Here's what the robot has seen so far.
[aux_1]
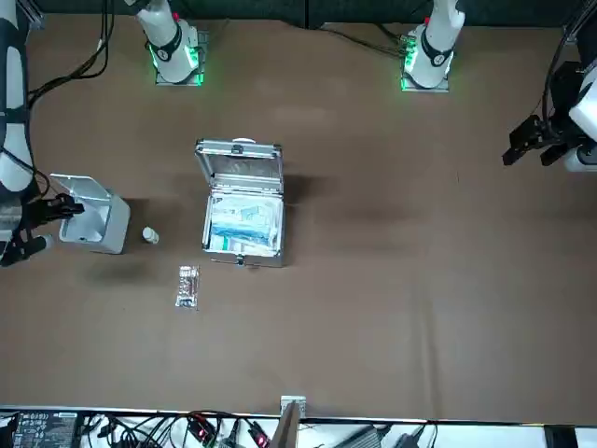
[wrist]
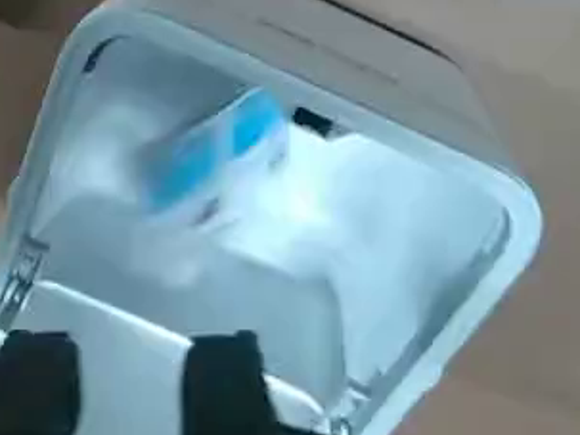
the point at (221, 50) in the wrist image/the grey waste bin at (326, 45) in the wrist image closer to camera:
The point at (221, 50) in the wrist image
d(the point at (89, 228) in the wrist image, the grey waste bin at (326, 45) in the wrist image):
5.0 inches
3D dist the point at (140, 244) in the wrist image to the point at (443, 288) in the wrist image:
5.3 inches
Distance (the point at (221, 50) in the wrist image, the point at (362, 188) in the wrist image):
5.9 inches
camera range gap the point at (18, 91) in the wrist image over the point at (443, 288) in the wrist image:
3.3 inches
